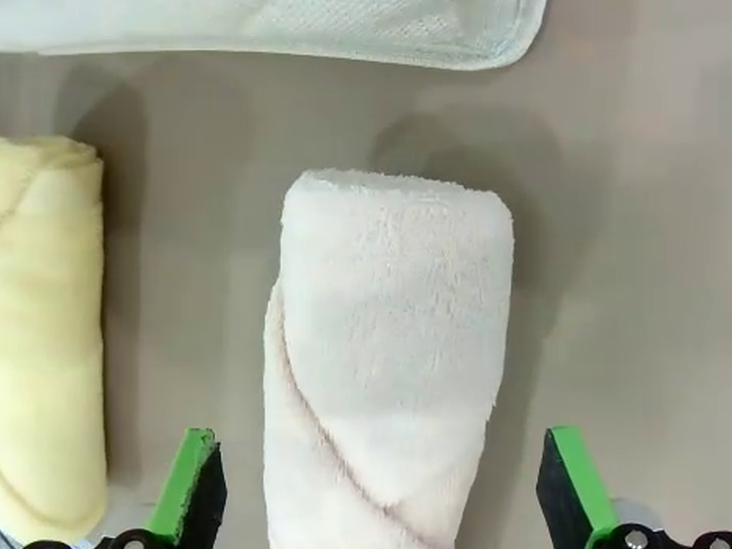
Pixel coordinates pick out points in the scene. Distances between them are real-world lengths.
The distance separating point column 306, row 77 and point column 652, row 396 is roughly 18 cm.
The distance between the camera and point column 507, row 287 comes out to 17 cm.
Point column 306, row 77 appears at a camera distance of 22 cm.
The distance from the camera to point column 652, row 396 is 19 cm.
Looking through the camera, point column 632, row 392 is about 19 cm away.
